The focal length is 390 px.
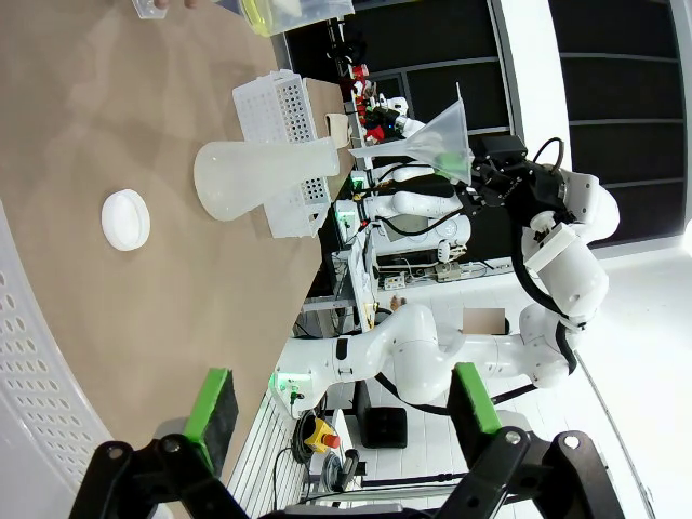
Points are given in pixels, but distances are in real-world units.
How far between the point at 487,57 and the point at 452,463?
3.89 m

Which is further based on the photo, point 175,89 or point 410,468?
point 410,468

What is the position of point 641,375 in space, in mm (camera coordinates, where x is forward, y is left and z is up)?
(2568, -2536, -938)

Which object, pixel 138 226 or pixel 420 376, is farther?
pixel 420 376

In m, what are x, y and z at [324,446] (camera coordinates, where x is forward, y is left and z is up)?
(0.988, 0.055, -0.490)

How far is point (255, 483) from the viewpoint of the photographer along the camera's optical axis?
0.71 m

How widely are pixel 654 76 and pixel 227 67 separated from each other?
15.952ft

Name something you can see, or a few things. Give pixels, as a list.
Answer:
- clear beaker [291, 12]

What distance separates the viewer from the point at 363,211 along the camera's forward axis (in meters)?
2.00

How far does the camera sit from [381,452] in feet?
9.24

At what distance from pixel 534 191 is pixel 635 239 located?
5076mm

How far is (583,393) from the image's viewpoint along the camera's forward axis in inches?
105.30

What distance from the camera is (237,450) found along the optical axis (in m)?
0.43

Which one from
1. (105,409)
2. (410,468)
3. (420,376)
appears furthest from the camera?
(410,468)

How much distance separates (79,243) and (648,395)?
3572 millimetres

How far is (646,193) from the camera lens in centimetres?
376.3

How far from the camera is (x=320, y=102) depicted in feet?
5.97

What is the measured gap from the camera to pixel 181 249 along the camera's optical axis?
1.298 ft
